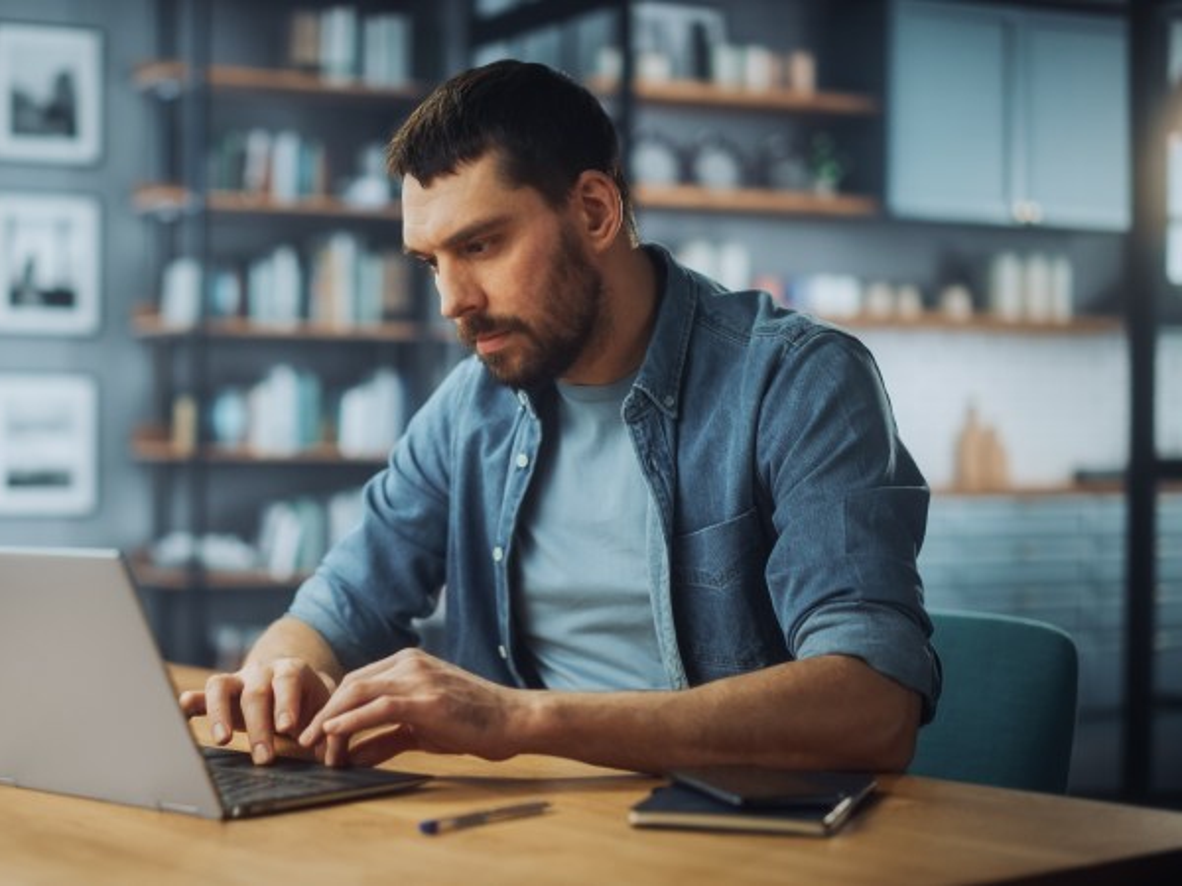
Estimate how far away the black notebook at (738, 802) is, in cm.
139.9
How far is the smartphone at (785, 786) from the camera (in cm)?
144.6
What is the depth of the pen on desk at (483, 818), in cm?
141.8
